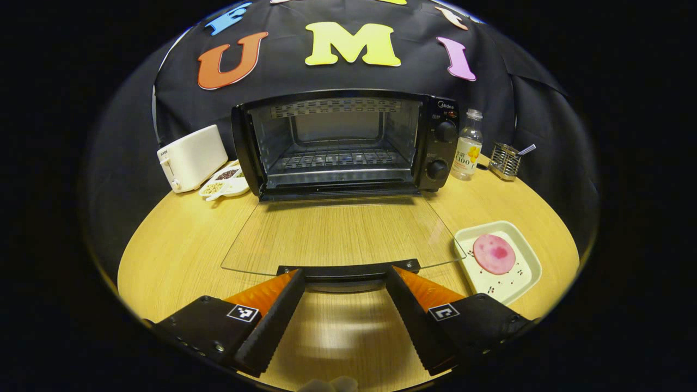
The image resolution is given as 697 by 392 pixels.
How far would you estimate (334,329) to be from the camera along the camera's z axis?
0.386 feet

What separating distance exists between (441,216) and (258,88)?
65.0 centimetres

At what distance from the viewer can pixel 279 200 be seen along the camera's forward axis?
0.25m

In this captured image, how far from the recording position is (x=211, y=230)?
0.22 m

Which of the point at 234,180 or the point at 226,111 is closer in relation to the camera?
the point at 234,180

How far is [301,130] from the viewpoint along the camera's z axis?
40.9cm

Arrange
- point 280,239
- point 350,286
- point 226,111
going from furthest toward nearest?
point 226,111 → point 280,239 → point 350,286

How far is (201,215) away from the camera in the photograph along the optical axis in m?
0.25

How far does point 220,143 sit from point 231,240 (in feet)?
1.39

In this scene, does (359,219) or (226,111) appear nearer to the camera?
(359,219)

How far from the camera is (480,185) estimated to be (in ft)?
1.02

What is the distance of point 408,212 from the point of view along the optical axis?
0.828 feet

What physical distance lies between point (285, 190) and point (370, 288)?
196 mm

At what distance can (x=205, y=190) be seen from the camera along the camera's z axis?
300 mm

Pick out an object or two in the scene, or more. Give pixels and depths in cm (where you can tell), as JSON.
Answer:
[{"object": "clear bottle", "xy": [468, 144]}, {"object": "black electric oven", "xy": [348, 142], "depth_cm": 40.7}, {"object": "round pink slice", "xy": [494, 254]}, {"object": "white toaster", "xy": [190, 158]}, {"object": "wire holder", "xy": [505, 160]}, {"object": "white square plate", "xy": [525, 272]}]

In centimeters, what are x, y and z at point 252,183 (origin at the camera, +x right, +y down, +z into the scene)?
(-15.1, -3.0, 24.7)

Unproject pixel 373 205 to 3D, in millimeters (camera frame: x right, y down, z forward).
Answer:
(41, 9, 268)

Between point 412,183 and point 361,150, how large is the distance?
0.16 metres
